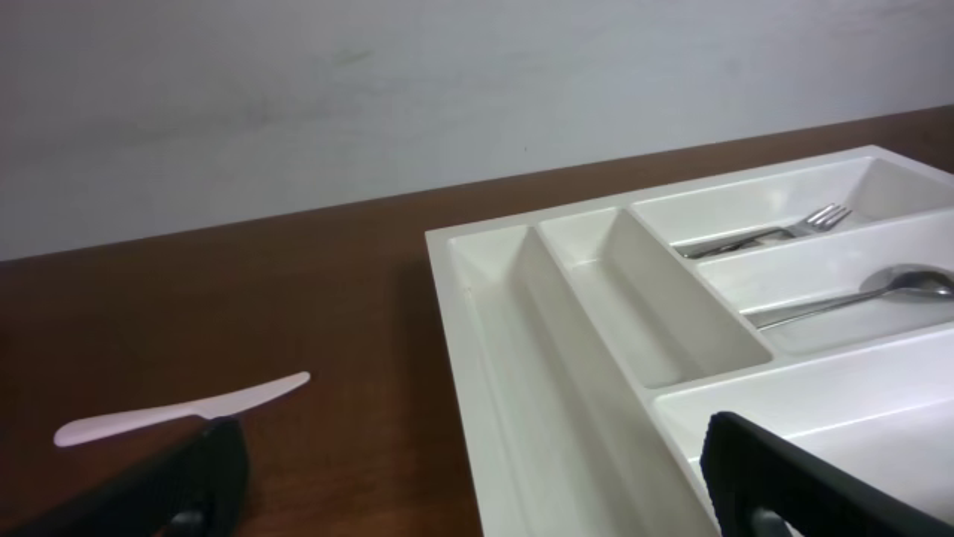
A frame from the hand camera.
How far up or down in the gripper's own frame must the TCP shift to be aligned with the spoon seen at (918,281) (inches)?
3.5 inches down

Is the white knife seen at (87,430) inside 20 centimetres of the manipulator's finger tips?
no

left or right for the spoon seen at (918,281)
right

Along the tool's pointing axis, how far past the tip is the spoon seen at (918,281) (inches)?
9.5 inches

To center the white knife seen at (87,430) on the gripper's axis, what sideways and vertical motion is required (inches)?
10.9 inches left; 7.0 inches down

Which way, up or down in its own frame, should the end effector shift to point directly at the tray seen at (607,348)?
down

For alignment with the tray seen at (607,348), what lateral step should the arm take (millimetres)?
74 millimetres right

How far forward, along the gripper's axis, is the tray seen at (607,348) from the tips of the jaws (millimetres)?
159 millimetres

